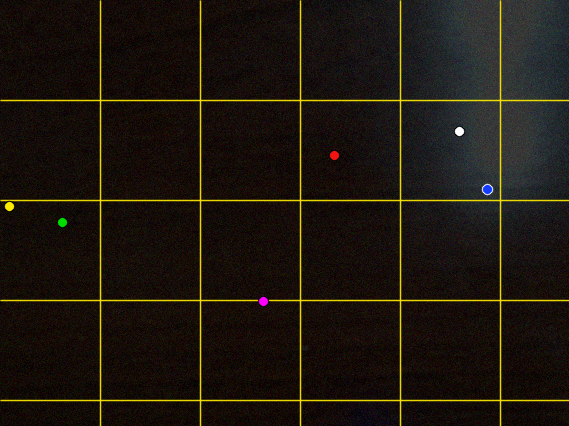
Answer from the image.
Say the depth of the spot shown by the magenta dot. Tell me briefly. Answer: Roughly 11.2 cm from the viewpoint.
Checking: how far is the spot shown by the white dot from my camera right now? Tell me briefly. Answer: About 11.0 cm from the camera.
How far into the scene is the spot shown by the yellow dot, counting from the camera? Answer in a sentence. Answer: It's about 12.3 cm away.
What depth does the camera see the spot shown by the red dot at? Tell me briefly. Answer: 11.4 cm, roughly.
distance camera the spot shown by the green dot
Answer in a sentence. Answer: That's 12.1 cm.
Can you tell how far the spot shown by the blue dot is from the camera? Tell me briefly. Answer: Around 10.8 cm.
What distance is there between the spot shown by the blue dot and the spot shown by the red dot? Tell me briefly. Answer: Looks like 2.6 cm.
